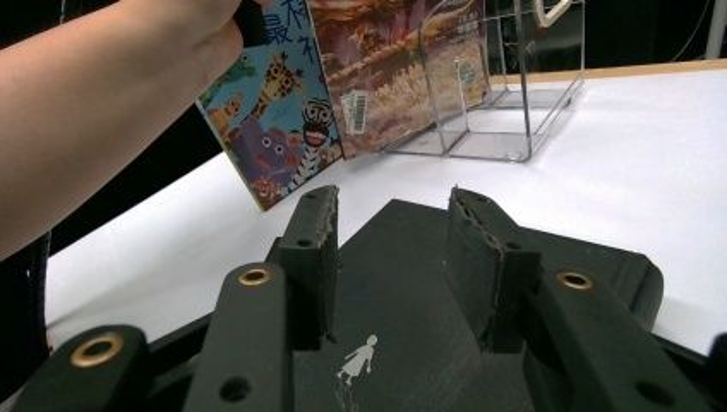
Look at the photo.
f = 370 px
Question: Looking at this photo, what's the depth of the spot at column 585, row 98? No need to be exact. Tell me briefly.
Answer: The camera is separated from the spot at column 585, row 98 by 36cm.

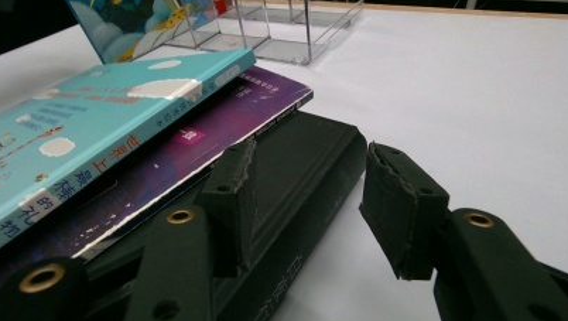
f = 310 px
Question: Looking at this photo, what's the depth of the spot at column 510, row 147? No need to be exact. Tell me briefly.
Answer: The camera is separated from the spot at column 510, row 147 by 20cm.

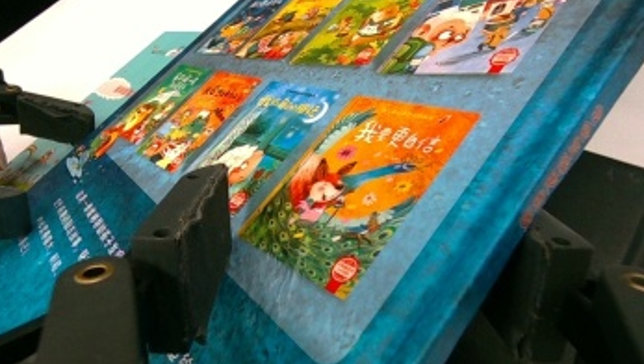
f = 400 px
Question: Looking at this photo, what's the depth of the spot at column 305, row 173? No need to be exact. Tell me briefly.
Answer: The camera is separated from the spot at column 305, row 173 by 10cm.

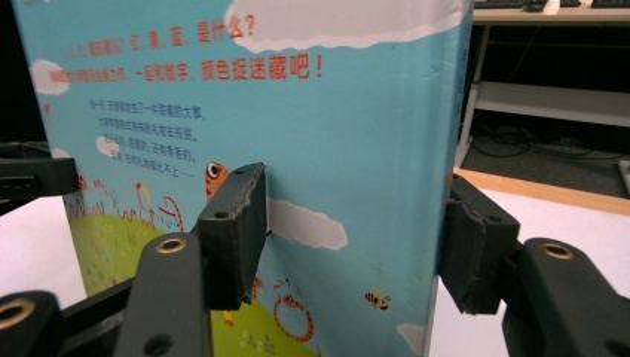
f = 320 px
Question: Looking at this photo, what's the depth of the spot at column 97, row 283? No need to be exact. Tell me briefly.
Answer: The camera is separated from the spot at column 97, row 283 by 25cm.

